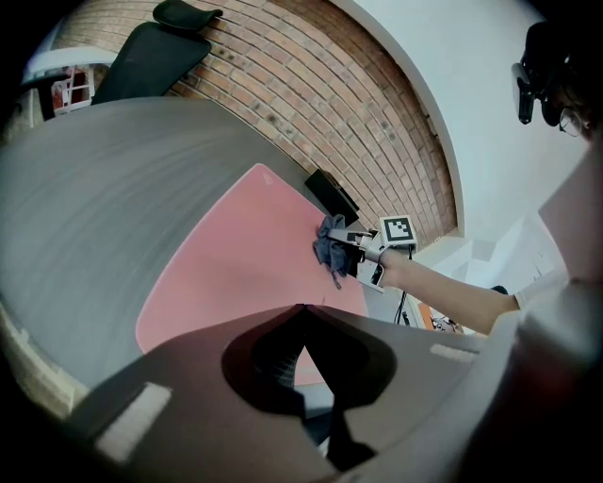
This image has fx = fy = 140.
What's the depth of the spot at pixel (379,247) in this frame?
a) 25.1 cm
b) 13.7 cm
a
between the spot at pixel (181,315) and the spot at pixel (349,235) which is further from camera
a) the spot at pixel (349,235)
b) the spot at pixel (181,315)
a
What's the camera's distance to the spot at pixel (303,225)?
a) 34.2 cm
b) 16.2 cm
a
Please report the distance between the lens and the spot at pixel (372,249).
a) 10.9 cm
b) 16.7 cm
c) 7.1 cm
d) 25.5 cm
d
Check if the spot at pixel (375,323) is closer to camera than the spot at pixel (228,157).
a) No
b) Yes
b
